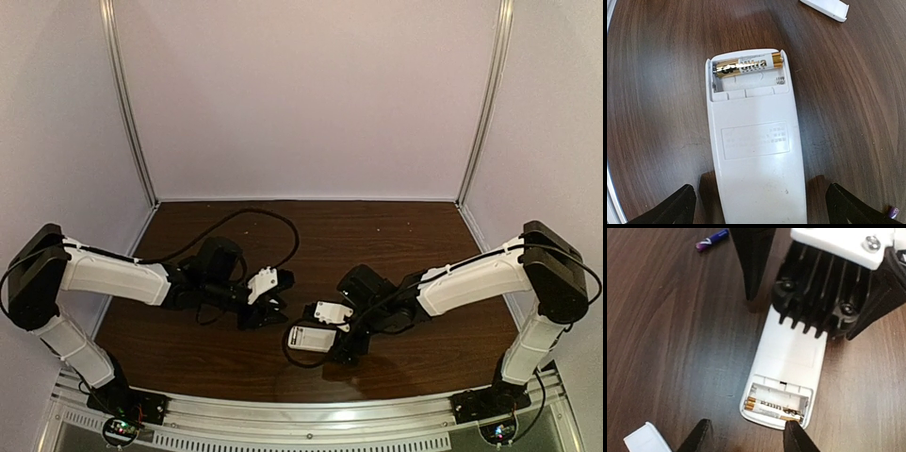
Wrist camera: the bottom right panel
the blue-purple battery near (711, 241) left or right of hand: left
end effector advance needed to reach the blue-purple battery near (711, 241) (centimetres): 20.2
